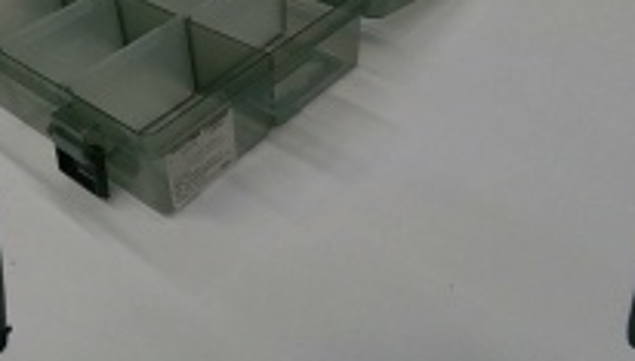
What's the distance from my viewpoint to the spot at (x=171, y=103)?
(A) 0.479 m
(B) 0.293 m
B
The spot at (x=53, y=344) is how far from the spot at (x=72, y=211)?
(A) 0.037 m
(B) 0.023 m
(C) 0.059 m
C
Which is further into the scene, the spot at (x=53, y=344) or the spot at (x=84, y=94)?
(A) the spot at (x=53, y=344)
(B) the spot at (x=84, y=94)
B
Does the spot at (x=306, y=4) or the spot at (x=72, y=211) sit farther from the camera?
(A) the spot at (x=72, y=211)
(B) the spot at (x=306, y=4)
B
Along the viewing direction, how far away is the spot at (x=510, y=4)?
(A) 0.348 m
(B) 0.083 m
(C) 0.715 m
(D) 0.170 m
A
Compute the depth of the spot at (x=285, y=282) in camera coordinates.
(A) 0.226 m
(B) 0.456 m
(C) 0.112 m
A
